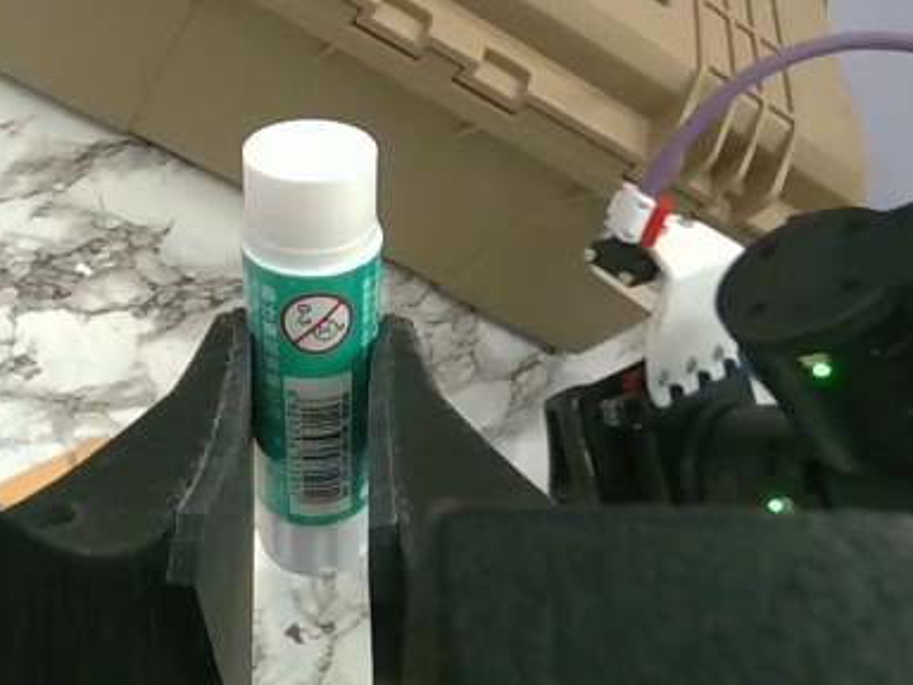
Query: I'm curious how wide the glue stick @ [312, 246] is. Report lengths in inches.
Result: Roughly 0.6 inches.
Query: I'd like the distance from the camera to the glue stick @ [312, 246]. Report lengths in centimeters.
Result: Roughly 12.0 centimeters.
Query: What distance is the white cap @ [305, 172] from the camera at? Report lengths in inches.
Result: Roughly 4.6 inches.
